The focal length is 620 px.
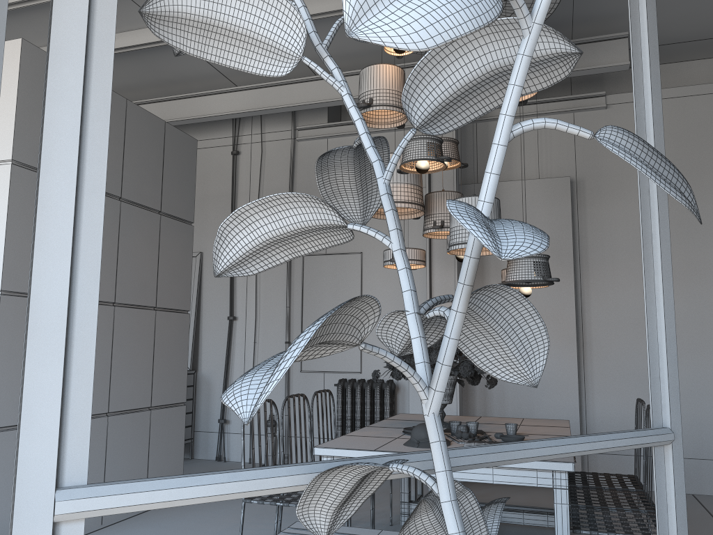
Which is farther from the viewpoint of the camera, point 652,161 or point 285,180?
point 285,180

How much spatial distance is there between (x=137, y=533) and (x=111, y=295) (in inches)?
67.6

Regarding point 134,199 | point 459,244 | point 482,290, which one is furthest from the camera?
point 134,199

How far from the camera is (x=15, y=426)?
3833 millimetres

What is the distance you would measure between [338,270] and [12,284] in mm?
3673

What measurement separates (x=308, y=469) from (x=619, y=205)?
6.21 metres

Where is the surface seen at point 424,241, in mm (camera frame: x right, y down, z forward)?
(717, -276, 6517)

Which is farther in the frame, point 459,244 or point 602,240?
point 602,240

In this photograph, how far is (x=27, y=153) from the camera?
3971 mm

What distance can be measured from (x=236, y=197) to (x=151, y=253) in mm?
2468

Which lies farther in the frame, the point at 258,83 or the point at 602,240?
the point at 258,83

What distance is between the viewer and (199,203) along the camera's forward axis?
765 cm

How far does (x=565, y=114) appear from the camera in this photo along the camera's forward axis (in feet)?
21.0

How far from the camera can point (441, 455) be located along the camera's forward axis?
364 millimetres

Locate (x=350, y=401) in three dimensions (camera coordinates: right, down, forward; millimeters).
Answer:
(-61, 1387, 6390)

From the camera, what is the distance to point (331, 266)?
699 cm

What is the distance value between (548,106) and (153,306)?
14.4ft

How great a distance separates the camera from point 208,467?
6.72 meters

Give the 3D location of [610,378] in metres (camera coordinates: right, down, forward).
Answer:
(2.44, 1.07, 5.95)

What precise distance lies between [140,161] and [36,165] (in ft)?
3.55

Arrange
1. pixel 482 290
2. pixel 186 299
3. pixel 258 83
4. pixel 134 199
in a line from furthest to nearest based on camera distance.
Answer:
1. pixel 258 83
2. pixel 186 299
3. pixel 134 199
4. pixel 482 290

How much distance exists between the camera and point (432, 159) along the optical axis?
12.3 feet

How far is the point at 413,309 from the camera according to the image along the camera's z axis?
0.41 meters
